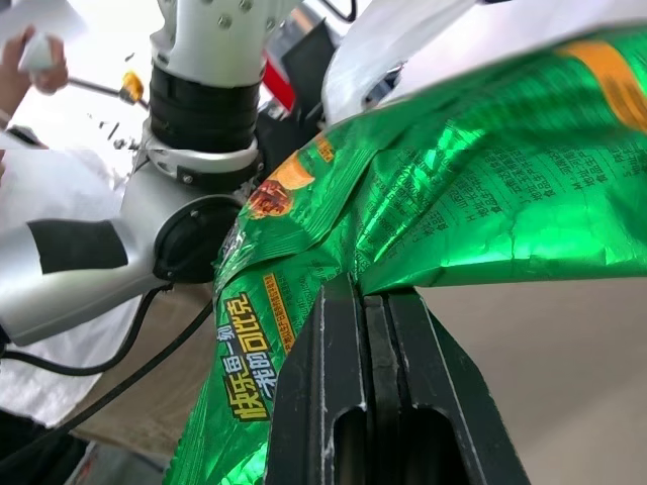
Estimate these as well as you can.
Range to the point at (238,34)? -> About 18.8 centimetres.
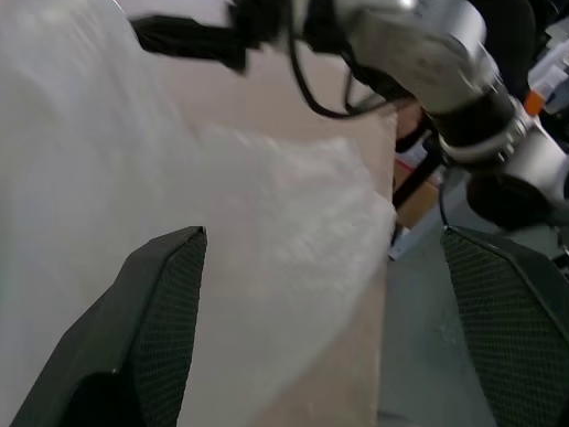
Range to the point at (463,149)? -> About 32.4 centimetres.
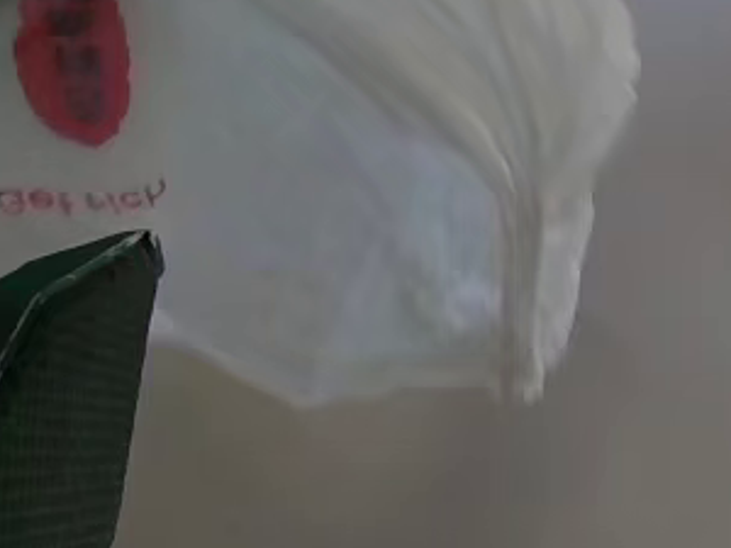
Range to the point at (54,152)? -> About 21.9 centimetres.
